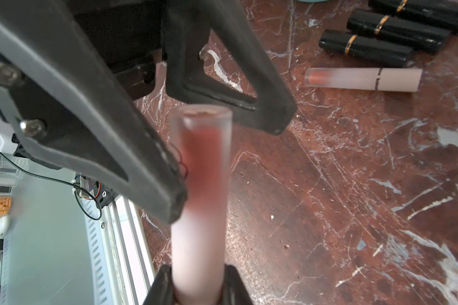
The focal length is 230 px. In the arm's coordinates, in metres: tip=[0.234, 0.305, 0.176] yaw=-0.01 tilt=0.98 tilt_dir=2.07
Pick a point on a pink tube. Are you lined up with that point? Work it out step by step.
Pink tube: pixel (202, 124)
Going straight down, the gripper lands at: (296, 251)
Offset right in the picture ≈ 0.029 m (measured parallel to the ground, though from here the point appears left of the landing spot)
Offset up in the picture ≈ 0.041 m
Picture right, in the arm's axes = (cos(yaw), sin(yaw)) = (cos(-0.01), sin(-0.01)) = (1.000, -0.010)
Picture up, in the arm's axes = (-sin(yaw), cos(yaw)) = (0.010, 1.000)
Move = offset right * picture right + offset up * picture up = 0.029 * (1.000, -0.010) + 0.041 * (0.010, 1.000) = (0.029, 0.041) m
Goal = tip + move = (0.234, 0.305) + (0.029, 0.041) = (0.263, 0.346) m
Distance to move = sqrt(0.029^2 + 0.041^2) = 0.050 m
Lined up (within 0.02 m)? 0.050 >= 0.02, so no
